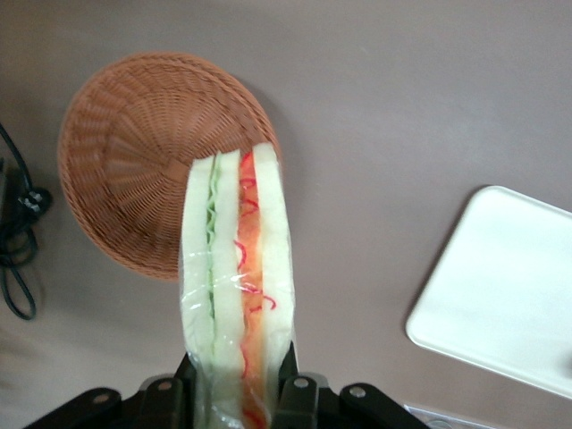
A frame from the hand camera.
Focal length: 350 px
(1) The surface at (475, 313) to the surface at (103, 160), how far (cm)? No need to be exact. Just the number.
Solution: 59
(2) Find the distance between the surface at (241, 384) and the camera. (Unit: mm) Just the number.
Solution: 132
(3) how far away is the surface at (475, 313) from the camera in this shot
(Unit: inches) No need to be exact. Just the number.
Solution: 21
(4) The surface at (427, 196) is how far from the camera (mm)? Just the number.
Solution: 484
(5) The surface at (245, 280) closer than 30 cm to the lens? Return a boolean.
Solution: true
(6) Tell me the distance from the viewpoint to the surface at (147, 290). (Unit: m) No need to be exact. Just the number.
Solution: 0.55
